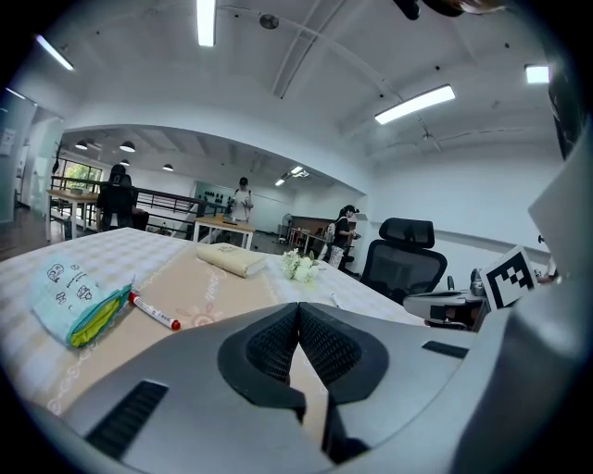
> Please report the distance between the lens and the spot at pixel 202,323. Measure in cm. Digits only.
19.7
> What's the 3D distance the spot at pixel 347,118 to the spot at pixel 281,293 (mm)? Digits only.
3768
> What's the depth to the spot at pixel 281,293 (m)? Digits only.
0.389
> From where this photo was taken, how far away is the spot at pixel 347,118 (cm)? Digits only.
252.3
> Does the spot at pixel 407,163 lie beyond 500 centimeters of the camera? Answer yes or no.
no
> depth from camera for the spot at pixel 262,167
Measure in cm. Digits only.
493.9
